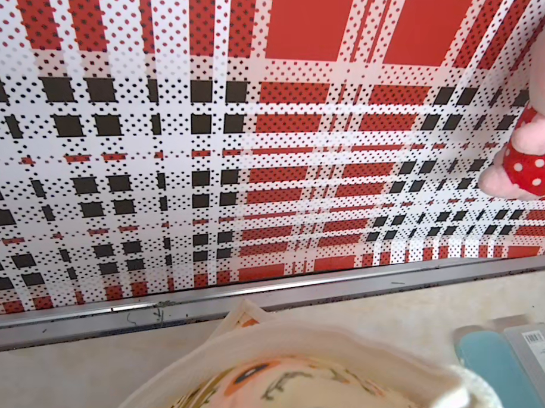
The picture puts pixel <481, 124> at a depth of 47.4 centimetres.
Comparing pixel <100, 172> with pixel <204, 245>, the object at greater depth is pixel <204, 245>.
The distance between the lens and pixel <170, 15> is 31.5 centimetres.
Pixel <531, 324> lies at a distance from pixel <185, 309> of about 48.3 centimetres.
